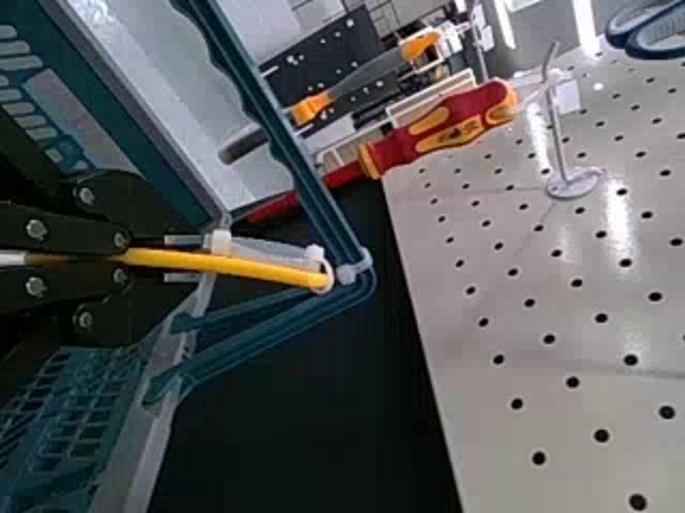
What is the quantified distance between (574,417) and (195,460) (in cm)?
24.6

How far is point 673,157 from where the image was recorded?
0.931ft

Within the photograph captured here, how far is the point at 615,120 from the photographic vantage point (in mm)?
340

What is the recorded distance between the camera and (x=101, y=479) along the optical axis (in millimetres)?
198

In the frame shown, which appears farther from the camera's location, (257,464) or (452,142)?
(257,464)

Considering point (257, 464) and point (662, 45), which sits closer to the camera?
point (662, 45)

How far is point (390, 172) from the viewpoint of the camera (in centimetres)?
45.7

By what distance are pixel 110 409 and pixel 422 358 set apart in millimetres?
173

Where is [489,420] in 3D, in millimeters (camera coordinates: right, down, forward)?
(73, 81, 222)

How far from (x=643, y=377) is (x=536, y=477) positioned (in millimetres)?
68

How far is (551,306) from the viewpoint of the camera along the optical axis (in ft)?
0.822

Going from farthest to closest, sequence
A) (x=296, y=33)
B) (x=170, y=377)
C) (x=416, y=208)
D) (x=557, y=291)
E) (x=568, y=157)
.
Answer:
(x=296, y=33), (x=416, y=208), (x=568, y=157), (x=557, y=291), (x=170, y=377)

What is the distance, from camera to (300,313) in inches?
8.74

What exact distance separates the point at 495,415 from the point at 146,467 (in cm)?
15.8

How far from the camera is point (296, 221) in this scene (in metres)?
0.507

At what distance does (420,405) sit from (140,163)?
0.249 metres

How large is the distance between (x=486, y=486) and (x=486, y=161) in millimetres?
270

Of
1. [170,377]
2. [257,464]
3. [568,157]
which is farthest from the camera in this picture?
[568,157]

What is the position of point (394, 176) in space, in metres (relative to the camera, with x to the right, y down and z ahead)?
(0.052, -0.078, 0.448)

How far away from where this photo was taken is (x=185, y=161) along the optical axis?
1.114 ft

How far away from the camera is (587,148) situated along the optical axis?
0.334 m

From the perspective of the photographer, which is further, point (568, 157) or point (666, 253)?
point (568, 157)

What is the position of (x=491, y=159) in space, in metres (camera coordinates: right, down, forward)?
(0.128, -0.084, 0.386)
